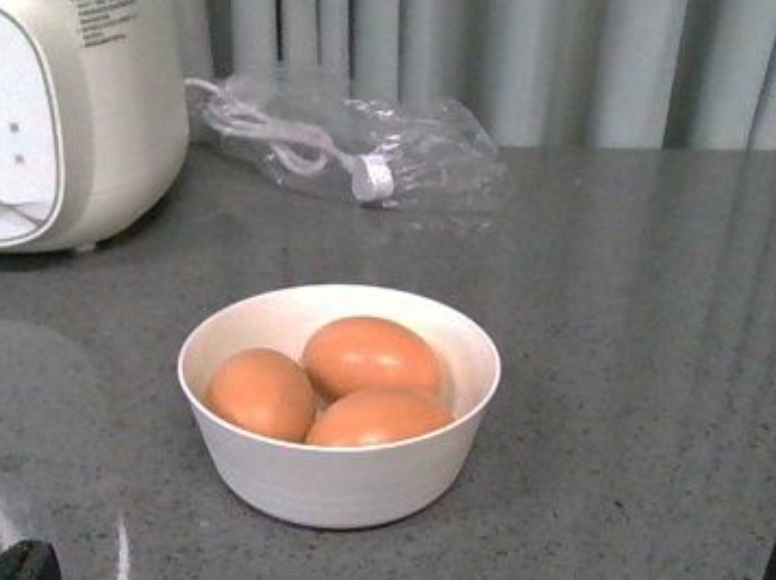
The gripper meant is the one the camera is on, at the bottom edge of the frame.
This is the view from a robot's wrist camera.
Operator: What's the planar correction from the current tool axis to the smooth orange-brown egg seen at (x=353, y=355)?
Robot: 0.3 cm right, 9.3 cm down
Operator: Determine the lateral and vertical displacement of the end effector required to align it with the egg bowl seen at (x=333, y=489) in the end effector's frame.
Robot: 0.5 cm left, 10.5 cm down
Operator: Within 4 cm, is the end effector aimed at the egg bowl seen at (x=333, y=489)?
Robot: No
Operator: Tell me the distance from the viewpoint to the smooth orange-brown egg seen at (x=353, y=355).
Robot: 33.7 cm
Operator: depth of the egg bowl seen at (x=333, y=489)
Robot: 28.2 cm
